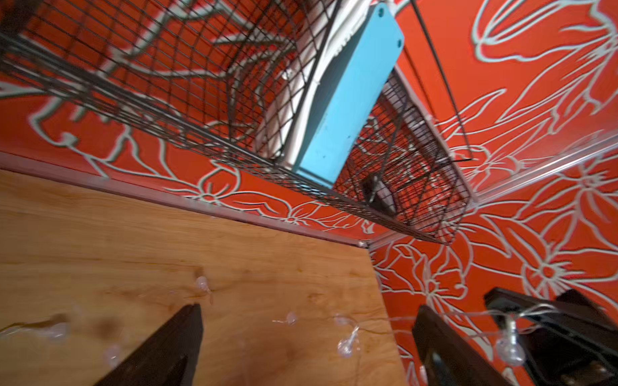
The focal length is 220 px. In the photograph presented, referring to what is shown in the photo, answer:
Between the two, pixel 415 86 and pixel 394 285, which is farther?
pixel 394 285

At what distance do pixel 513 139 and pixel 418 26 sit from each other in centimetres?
42.5

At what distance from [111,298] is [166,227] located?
11.3 centimetres

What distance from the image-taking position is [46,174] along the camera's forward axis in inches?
11.89

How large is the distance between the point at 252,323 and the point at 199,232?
0.185m

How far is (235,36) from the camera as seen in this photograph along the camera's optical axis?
236 mm

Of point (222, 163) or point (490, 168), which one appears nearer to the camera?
point (222, 163)

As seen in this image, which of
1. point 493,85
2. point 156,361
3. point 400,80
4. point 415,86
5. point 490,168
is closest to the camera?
point 156,361

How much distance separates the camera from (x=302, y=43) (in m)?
0.159

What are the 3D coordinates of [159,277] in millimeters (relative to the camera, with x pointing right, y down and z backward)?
(-225, 119, -342)

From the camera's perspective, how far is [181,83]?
0.267m

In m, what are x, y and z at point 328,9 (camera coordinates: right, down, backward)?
(0.012, -0.113, -0.146)

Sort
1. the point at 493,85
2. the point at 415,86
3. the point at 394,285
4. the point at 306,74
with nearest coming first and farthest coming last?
1. the point at 306,74
2. the point at 415,86
3. the point at 493,85
4. the point at 394,285

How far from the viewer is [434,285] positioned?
2.553ft

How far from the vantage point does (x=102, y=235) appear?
1.028 feet

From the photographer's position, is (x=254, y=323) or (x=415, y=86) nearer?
(x=415, y=86)

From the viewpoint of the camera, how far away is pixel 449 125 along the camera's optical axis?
1.392 ft

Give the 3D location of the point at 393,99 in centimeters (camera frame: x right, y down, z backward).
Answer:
(11.4, -11.8, -29.9)

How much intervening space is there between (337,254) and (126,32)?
657mm

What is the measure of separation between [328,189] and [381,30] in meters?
0.134

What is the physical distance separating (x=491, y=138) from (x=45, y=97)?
2.395 feet

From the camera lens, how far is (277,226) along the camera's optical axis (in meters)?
0.600

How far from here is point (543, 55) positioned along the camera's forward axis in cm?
33.0
